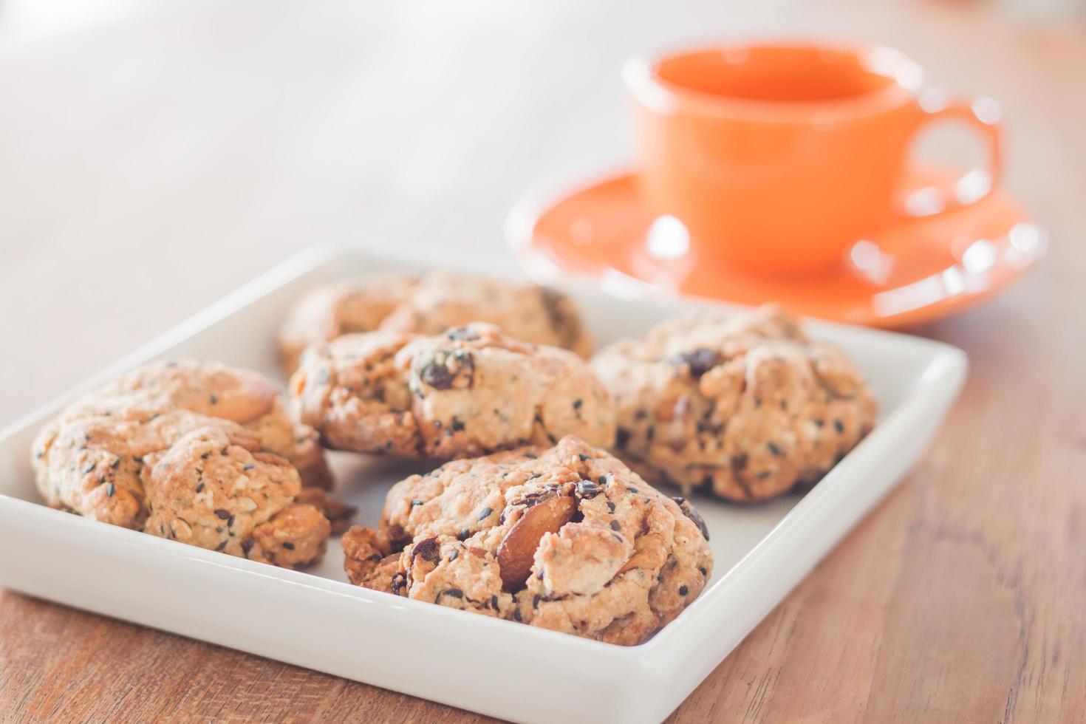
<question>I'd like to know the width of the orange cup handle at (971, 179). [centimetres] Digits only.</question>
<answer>2.6</answer>
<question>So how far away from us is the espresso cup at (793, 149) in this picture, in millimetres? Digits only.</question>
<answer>493</answer>
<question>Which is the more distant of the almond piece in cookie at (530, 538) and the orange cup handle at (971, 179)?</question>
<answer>orange cup handle</answer>
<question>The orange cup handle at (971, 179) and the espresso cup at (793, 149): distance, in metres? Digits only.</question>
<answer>0.067</answer>
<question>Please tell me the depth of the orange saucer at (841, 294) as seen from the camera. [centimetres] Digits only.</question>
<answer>50.1</answer>
